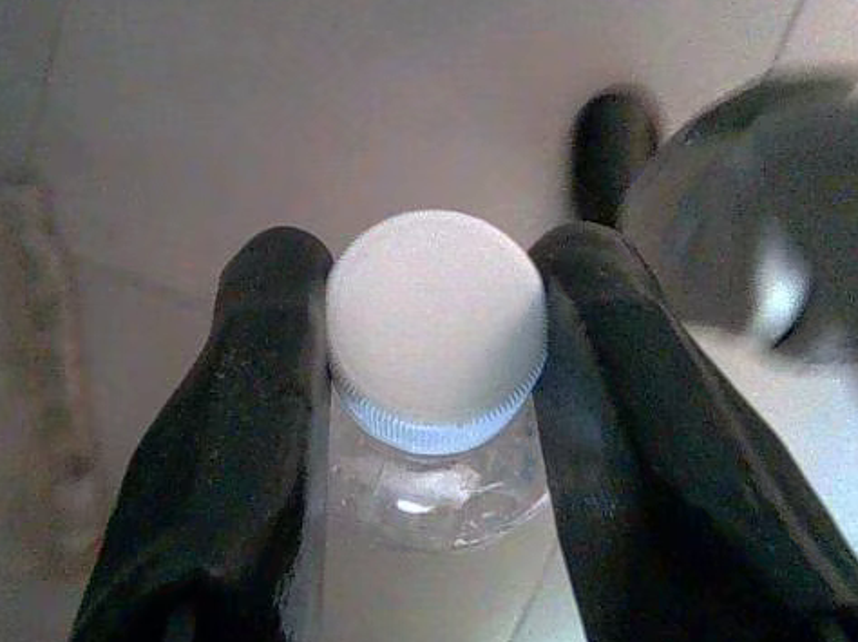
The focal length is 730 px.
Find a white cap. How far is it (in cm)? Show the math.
Position in the image: (435, 304)
Edges: (428, 212), (446, 452)
Size in pixels = √((446 − 428)² + (452 − 212)²) = 241 px
Physical size ≈ 2.9 cm
Depth = focal length × physical size ÷ size in pixels = 730 × 2.9 ÷ 241 = 8.8 cm
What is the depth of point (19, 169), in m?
0.661
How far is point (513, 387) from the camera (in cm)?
8.4
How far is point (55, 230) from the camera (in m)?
0.657
